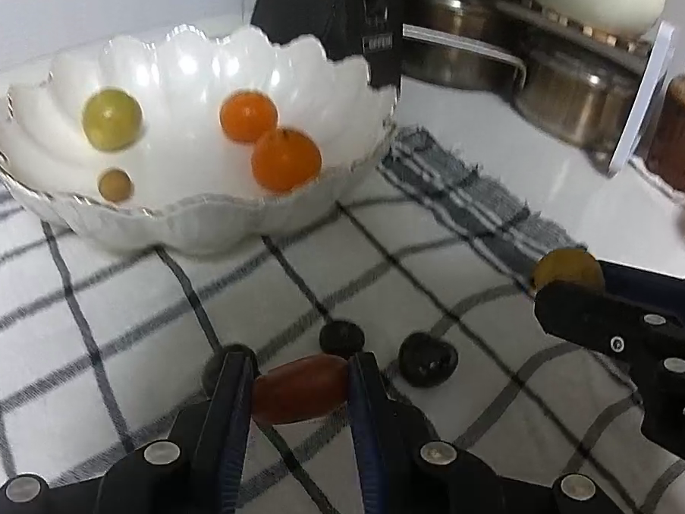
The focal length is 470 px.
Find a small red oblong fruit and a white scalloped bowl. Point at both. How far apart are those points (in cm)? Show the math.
Small red oblong fruit: pixel (301, 389), depth ≈ 11.6 cm
White scalloped bowl: pixel (191, 218), depth ≈ 21.0 cm
Offset in the image plane ≈ 7.0 cm
Depth offset = 21.0 - 11.6 = 9.4 cm
Distance = √(offset in the image plane² + depth offset²) = √(7.0² + 9.4²) = 11.7 cm
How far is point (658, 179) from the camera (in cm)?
40.0
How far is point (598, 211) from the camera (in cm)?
35.0
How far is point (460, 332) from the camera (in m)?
0.244
